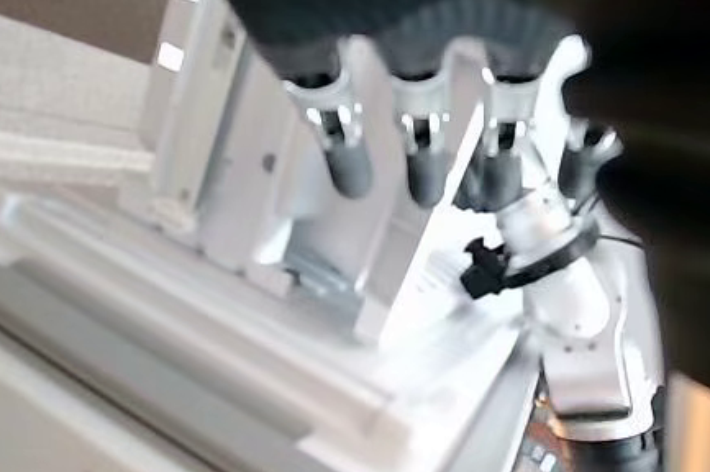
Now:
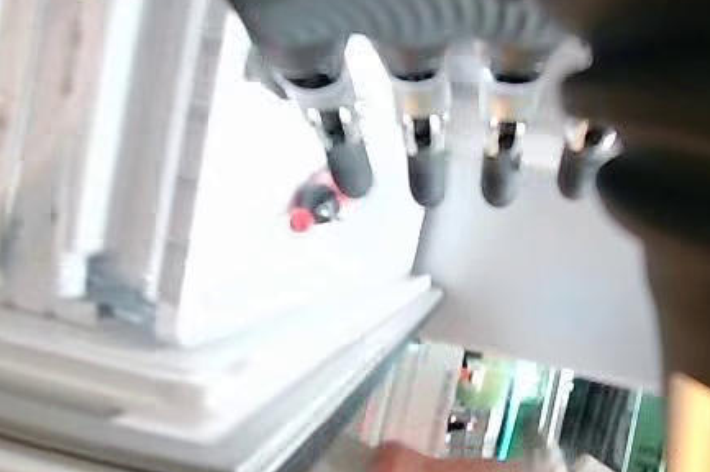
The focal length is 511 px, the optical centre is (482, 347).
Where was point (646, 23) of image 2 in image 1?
on the gripper
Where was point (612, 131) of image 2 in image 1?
on the gripper
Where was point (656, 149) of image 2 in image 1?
on the gripper
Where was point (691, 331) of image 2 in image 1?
on the gripper
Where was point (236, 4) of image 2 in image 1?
on the gripper
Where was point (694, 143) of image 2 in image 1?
on the gripper
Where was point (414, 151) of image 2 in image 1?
on the gripper
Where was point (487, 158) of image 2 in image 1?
on the gripper
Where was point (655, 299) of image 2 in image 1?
on the gripper
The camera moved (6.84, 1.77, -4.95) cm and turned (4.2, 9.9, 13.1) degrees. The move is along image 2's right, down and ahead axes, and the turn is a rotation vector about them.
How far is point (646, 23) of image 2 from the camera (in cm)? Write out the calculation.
Match in image 1: it moves with the camera, so can't triangulate
Depth ≈ 5.5 cm
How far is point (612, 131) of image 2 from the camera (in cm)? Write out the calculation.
Match in image 1: it moves with the camera, so can't triangulate
Depth ≈ 6.8 cm
